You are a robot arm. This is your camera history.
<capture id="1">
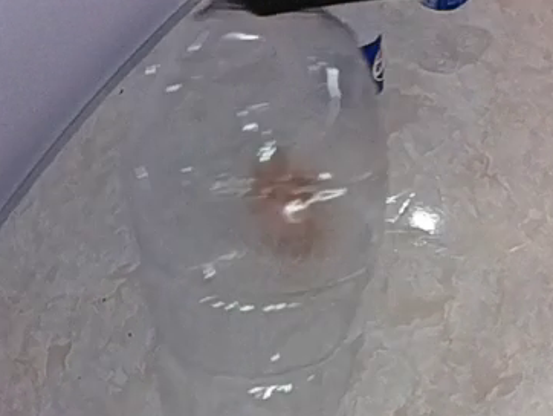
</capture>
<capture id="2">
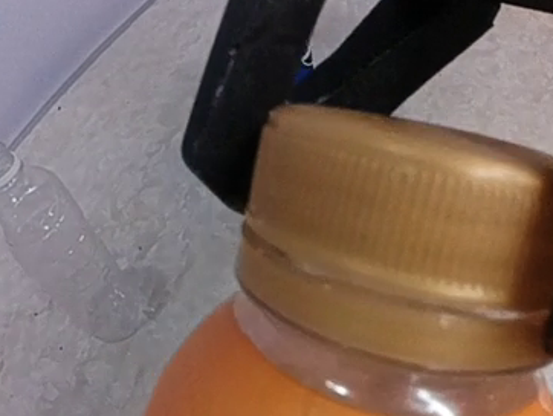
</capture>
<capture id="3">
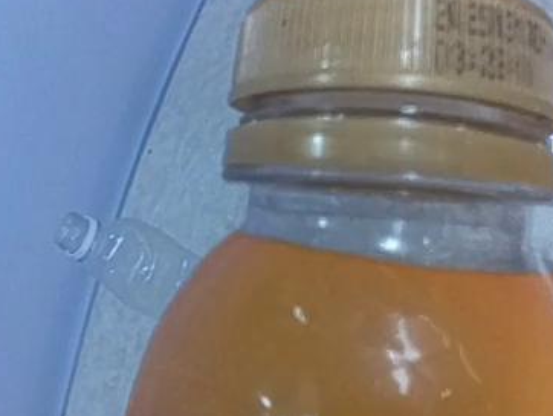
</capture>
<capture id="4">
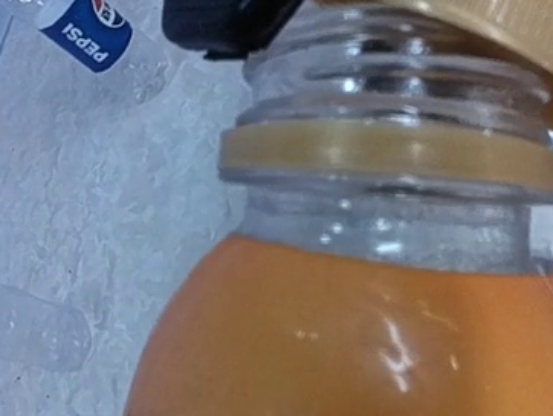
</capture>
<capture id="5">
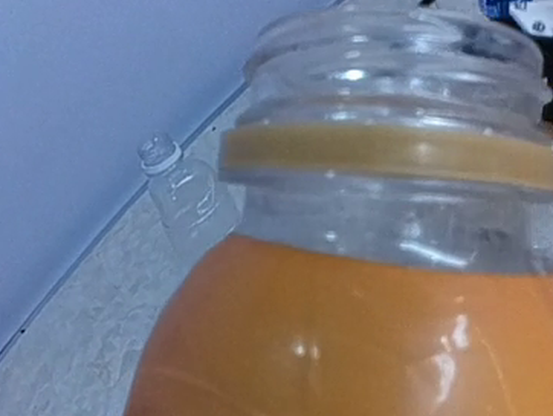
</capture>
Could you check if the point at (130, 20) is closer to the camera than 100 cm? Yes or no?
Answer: yes
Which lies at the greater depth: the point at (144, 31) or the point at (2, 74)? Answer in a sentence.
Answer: The point at (144, 31) is deeper.
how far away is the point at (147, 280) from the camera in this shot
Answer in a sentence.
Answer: I'd say 60.6 cm.
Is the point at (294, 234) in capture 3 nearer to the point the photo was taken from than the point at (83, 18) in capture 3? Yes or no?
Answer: yes
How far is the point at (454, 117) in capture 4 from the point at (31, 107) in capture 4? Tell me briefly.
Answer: Close to 68.8 cm.
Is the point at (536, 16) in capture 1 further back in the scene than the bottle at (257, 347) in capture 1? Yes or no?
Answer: yes
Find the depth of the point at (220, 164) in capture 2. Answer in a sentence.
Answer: It's about 7.3 cm away.
